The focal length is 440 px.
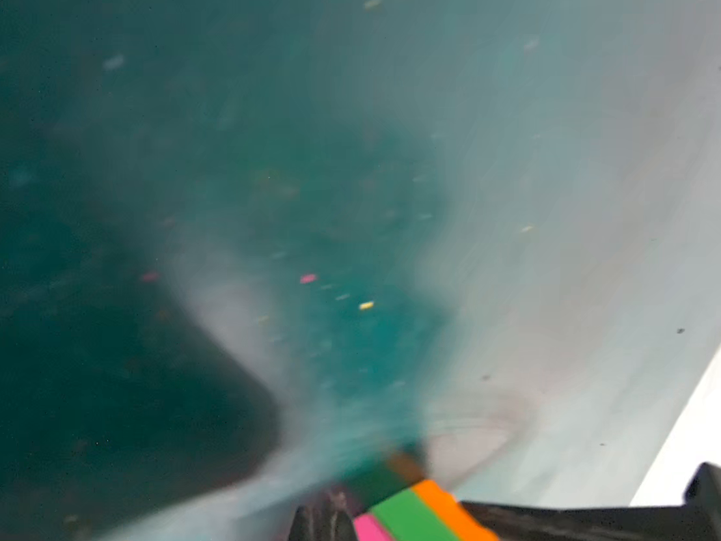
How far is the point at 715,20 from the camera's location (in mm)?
161

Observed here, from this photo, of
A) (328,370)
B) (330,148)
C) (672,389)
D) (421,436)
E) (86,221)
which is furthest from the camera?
(672,389)

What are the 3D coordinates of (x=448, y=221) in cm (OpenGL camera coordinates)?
(2.1, 1.1, -10.8)

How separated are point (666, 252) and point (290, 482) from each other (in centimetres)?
21.4

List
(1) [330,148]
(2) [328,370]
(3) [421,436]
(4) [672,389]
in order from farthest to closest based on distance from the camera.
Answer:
(4) [672,389] → (3) [421,436] → (2) [328,370] → (1) [330,148]

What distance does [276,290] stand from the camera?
0.272 feet

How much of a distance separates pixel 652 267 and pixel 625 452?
22.9cm

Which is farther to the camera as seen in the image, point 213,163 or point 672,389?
point 672,389

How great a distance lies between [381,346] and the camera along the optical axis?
0.364 ft

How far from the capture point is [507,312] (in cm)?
14.5

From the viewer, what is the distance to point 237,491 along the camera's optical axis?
3.75 inches

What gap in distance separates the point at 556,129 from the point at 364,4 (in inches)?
2.79

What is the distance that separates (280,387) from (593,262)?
0.434ft

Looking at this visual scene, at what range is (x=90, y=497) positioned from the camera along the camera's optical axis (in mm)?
72

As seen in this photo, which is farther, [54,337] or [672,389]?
[672,389]

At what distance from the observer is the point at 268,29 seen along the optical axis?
65mm

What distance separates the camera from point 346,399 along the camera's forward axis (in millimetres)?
109

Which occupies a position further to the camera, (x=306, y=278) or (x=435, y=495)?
(x=435, y=495)

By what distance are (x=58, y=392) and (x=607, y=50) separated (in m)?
0.15

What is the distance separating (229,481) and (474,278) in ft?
0.26

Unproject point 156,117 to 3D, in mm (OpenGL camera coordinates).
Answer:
(-28, 20, -59)

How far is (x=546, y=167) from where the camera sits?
0.414ft

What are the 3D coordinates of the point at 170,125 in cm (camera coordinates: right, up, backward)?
(-2.7, 1.9, -6.0)
